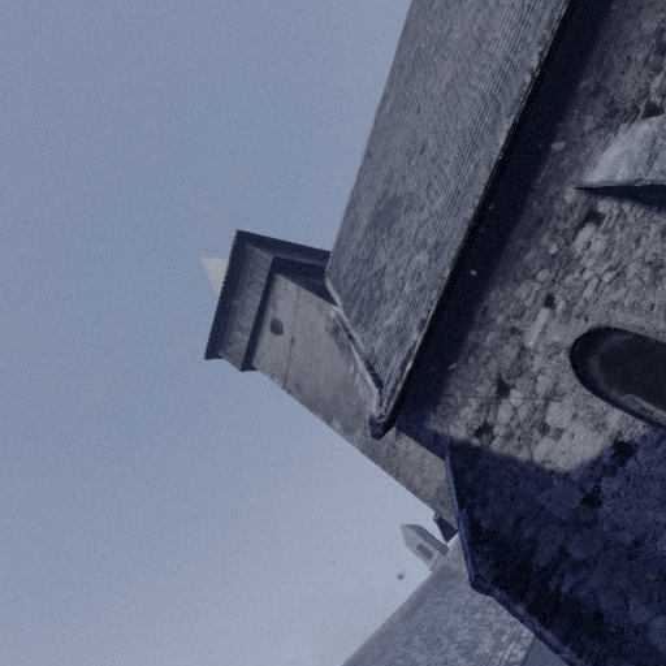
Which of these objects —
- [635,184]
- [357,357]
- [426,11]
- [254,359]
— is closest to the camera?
[635,184]

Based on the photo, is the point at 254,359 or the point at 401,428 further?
the point at 254,359

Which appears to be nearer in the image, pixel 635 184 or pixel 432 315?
pixel 635 184

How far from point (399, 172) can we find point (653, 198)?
17.9ft

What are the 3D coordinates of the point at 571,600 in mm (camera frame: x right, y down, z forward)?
(2739, 3066, 4625)

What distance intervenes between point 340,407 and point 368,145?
7411 millimetres

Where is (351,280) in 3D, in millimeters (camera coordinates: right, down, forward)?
(485, -1313, 10575)

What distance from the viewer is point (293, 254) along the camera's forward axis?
1448 centimetres

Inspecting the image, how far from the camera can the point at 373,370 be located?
784 centimetres

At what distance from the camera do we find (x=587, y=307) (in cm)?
515

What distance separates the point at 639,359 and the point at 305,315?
26.6ft

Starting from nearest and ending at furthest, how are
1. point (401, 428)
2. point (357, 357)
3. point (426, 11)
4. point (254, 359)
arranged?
point (401, 428), point (357, 357), point (426, 11), point (254, 359)

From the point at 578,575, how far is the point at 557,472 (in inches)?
46.7

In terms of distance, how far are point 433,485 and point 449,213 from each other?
5876mm

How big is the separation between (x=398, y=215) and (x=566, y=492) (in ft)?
19.0

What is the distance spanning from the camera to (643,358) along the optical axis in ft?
16.6

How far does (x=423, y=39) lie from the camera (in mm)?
9718

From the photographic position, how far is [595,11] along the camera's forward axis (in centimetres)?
512

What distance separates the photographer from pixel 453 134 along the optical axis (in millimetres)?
7115

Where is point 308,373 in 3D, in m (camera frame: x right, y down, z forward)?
(-0.67, 1.17, 11.66)

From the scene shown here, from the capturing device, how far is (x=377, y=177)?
10556 millimetres

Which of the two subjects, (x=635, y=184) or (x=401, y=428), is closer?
(x=635, y=184)

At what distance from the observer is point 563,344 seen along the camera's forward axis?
5.32m
